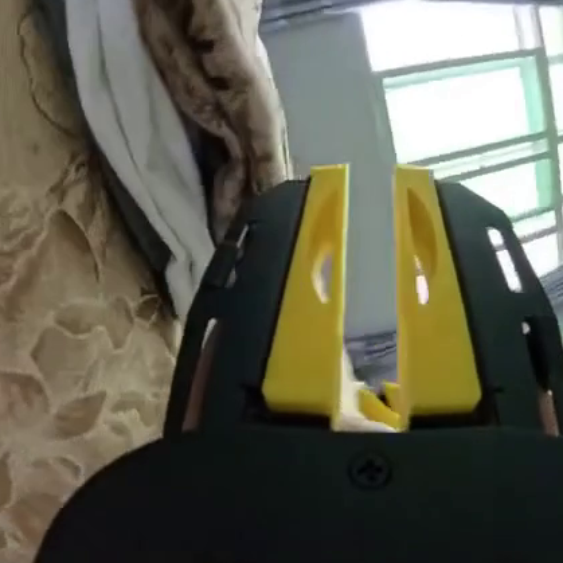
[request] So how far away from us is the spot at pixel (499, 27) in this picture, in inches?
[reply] 85.2 inches
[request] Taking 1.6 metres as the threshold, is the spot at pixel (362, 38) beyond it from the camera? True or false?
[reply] true
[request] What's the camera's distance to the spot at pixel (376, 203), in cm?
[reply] 272.3 centimetres
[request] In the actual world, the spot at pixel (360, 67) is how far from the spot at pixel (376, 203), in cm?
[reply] 101.8 centimetres
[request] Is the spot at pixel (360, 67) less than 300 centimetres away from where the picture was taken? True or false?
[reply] true
